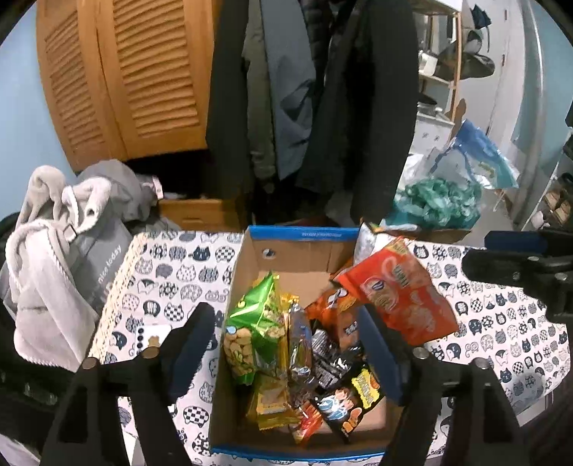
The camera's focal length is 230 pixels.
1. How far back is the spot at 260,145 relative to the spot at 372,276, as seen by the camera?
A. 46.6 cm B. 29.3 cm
B
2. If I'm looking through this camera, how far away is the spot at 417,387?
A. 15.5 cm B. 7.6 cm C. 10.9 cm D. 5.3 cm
D
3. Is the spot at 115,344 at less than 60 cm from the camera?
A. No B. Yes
B
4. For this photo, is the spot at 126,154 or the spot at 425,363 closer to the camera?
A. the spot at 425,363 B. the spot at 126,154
A
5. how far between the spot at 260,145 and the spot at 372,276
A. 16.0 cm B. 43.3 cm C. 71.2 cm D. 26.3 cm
B
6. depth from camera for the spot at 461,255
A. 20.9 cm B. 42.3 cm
B
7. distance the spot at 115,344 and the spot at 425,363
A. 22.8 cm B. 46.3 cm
B
